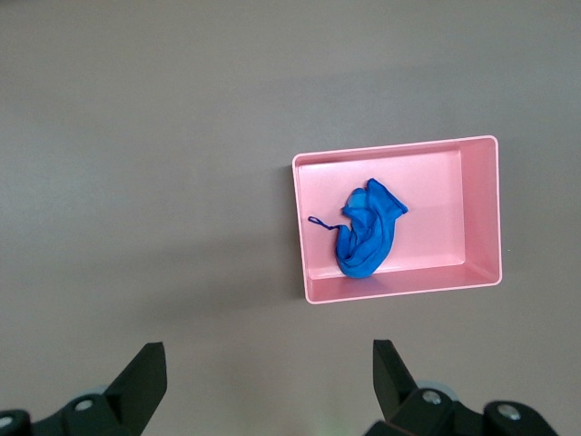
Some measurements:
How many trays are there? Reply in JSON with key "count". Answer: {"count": 1}
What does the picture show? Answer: A crumpled blue piece of fabric with a thin cord lies in a pink rectangular tray on a grey surface, with black gripper fingers at the bottom edge.
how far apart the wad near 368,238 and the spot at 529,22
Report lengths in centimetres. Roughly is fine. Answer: 47
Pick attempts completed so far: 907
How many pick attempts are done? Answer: 907 pick attempts have been completed.
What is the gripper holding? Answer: Nothing
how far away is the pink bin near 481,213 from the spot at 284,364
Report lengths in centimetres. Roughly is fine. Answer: 46
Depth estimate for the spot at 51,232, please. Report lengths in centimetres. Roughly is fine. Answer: 66
